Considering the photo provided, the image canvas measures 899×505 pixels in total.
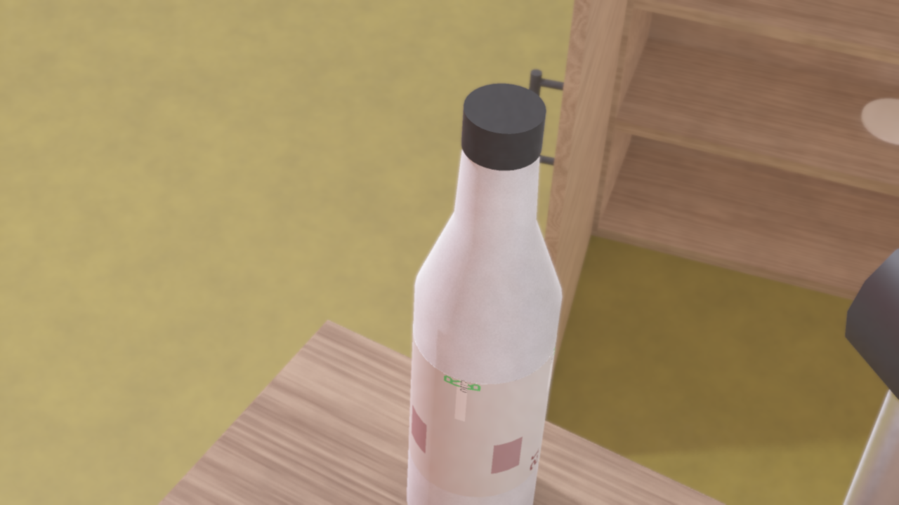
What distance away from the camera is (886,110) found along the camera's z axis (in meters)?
1.795

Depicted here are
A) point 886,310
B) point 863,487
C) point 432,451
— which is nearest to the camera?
point 886,310

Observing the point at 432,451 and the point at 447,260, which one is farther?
the point at 432,451

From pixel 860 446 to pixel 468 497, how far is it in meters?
1.153

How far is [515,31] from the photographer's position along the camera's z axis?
7.386 ft

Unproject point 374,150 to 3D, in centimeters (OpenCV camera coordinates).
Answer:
(-10.9, -14.9, 201.3)

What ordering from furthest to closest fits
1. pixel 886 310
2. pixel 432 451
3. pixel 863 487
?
pixel 432 451
pixel 863 487
pixel 886 310

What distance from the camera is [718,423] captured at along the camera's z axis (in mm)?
1662

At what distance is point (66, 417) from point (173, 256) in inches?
11.55

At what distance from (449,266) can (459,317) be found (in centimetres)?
2.1

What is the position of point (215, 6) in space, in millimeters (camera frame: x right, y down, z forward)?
(-385, -404, 2266)

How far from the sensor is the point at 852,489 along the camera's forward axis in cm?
52.9

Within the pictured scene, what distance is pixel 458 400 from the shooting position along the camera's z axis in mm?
564

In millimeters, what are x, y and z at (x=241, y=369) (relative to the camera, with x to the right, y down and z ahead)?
(-255, 143, 1692)

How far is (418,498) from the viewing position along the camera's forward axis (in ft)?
2.058

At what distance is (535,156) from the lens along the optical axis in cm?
50.1

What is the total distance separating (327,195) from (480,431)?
1382 mm

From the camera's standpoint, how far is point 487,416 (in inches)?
22.36

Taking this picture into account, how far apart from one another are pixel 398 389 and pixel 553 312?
0.173 metres

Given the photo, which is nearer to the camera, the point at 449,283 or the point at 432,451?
the point at 449,283

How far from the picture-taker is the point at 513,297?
53.2 cm

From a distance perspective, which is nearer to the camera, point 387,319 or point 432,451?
point 432,451

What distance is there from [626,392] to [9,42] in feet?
3.743
